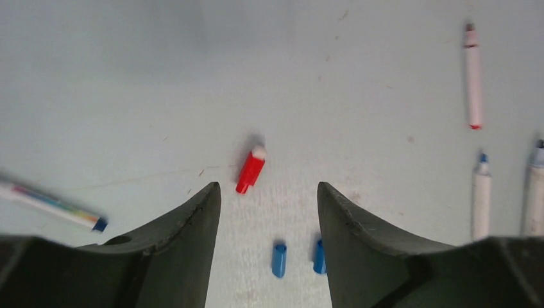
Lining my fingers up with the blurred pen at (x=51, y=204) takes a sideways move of 0.16 m to the left.
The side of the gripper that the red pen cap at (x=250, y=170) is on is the left.
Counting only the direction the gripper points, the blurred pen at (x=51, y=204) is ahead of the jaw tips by 0.02 m.
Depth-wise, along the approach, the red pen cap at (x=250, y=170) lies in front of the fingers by 0.04 m.
